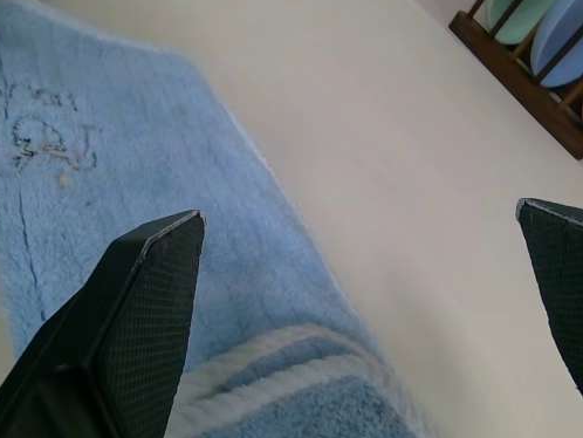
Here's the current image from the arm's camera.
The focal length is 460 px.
Query: Farther one, pixel (114, 373) or pixel (224, 428)? Tell me briefly.
Result: Pixel (224, 428) is further.
Query: Farther one, pixel (104, 128) or pixel (220, 295)? Tell me briefly.
Result: Pixel (104, 128) is further.
Query: Farther one, pixel (285, 430) or pixel (248, 162)? Tell me briefly.
Result: Pixel (248, 162) is further.
